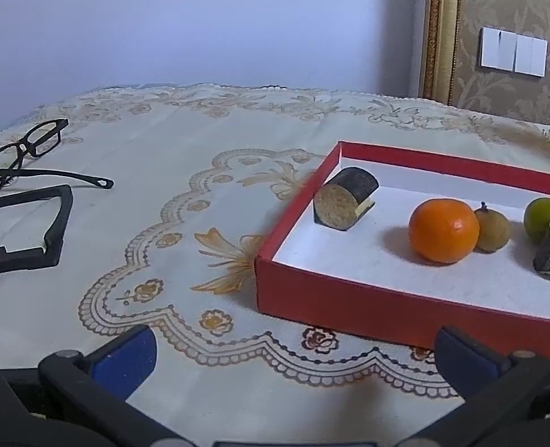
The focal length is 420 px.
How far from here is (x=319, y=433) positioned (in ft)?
0.495

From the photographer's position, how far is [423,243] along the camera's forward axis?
23.9cm

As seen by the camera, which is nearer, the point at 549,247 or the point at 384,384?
the point at 384,384

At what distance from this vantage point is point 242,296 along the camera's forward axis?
224mm

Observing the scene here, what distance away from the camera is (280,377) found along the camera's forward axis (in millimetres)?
177

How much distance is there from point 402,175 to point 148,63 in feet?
2.677

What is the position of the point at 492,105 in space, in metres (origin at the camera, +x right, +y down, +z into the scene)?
(0.493, -0.272, 0.845)

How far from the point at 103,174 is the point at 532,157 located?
474mm

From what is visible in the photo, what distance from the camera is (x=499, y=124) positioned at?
55.1 cm

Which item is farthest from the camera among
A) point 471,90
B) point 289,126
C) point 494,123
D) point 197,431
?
point 471,90

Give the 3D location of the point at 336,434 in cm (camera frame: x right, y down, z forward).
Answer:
(2.3, 8.3, 15.0)

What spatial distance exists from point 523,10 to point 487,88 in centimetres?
21.0

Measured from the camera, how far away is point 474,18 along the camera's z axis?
2.493 ft

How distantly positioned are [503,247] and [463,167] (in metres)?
0.086

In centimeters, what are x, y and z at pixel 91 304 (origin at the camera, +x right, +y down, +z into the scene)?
(-10.2, 4.5, 21.7)

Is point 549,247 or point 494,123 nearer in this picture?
point 549,247

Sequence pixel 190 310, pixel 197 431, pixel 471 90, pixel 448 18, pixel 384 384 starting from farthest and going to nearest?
pixel 471 90 → pixel 448 18 → pixel 190 310 → pixel 384 384 → pixel 197 431

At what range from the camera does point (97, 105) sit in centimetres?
61.6

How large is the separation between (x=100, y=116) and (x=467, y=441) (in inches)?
23.98

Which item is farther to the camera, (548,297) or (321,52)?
(321,52)

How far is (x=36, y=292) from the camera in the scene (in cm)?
22.4

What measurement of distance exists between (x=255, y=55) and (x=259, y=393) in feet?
2.914

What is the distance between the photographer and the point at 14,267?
242 millimetres
